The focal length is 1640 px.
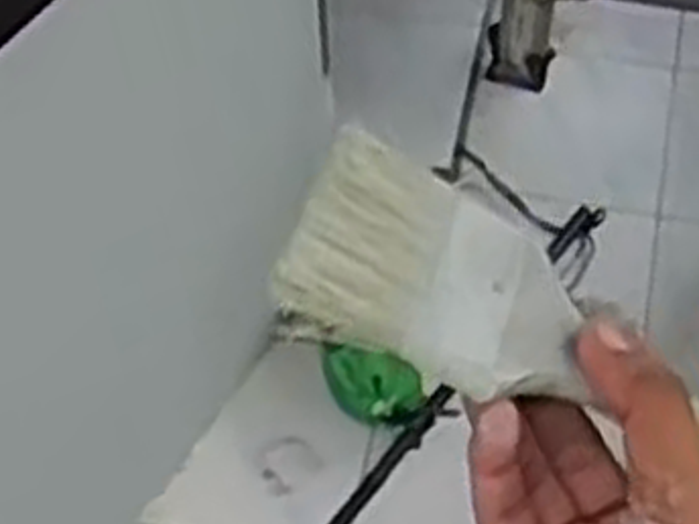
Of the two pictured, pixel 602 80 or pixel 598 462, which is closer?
pixel 598 462

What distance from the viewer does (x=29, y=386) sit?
182.0 centimetres

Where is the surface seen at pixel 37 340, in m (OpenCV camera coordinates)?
(-0.346, 0.086, 1.820)

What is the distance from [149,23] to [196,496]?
54.7cm

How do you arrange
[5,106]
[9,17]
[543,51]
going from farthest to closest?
1. [543,51]
2. [5,106]
3. [9,17]

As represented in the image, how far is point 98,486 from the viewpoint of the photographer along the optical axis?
1.863 meters

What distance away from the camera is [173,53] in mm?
1813

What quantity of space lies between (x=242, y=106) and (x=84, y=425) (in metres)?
0.405

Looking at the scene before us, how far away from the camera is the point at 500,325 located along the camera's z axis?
17.66 inches

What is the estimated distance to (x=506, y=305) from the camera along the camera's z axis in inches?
17.95

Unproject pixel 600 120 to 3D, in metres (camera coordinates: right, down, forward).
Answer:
(0.348, -0.196, 2.266)

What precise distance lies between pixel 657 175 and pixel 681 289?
0.578 feet

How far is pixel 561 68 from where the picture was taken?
233.4 centimetres

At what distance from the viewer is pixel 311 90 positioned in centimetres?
202.8

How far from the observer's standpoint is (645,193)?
2181 mm

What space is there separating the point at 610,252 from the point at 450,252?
5.596 feet

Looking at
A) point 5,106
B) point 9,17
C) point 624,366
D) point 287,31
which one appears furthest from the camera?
point 287,31

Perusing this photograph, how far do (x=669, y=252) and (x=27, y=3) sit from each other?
1226 mm

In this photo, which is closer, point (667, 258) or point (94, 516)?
point (94, 516)

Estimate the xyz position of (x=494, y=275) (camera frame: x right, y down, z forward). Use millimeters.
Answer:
(41, 4, 459)

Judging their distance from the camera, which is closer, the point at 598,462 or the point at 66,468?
the point at 598,462

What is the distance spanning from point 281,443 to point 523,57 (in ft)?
2.243

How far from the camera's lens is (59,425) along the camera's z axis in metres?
1.836
